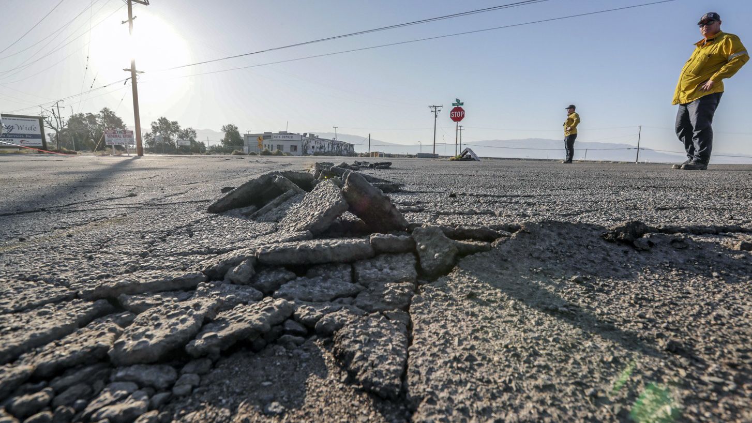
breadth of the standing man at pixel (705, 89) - 0.57 metres
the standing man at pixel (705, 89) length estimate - 1.93 metres
